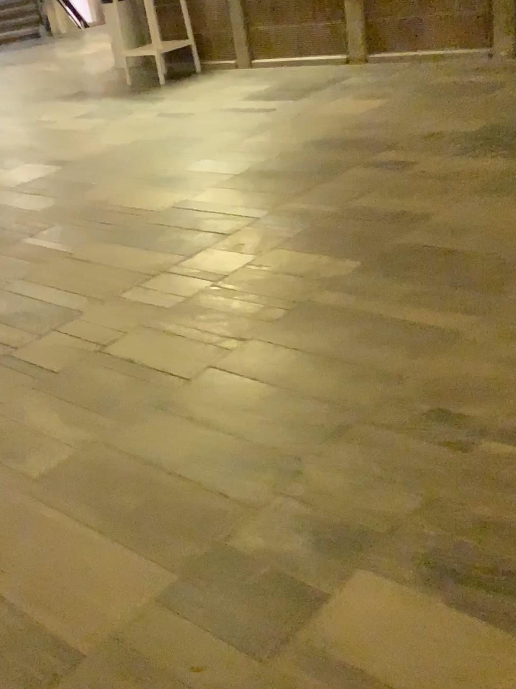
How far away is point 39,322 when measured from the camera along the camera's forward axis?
310 cm

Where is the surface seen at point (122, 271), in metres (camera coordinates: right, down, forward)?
(-0.56, -0.30, 3.43)

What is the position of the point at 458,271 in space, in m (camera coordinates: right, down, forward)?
(0.69, -0.25, 2.90)

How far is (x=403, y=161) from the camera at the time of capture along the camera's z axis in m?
4.16

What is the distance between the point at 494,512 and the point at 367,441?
1.30 feet

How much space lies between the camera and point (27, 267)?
3.68 metres

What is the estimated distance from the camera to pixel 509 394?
216cm

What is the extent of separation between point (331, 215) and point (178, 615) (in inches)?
90.5

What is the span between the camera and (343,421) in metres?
2.18

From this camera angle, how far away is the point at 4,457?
2.28m

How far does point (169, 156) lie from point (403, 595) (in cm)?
379

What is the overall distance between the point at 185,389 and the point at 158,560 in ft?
2.41

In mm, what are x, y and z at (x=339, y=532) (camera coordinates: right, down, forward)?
(175, 403, 1800)

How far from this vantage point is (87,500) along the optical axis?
204 centimetres

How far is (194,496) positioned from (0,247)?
7.94 feet

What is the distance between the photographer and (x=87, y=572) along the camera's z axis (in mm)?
1811

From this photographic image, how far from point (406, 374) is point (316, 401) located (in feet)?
0.89

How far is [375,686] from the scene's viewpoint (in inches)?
56.5
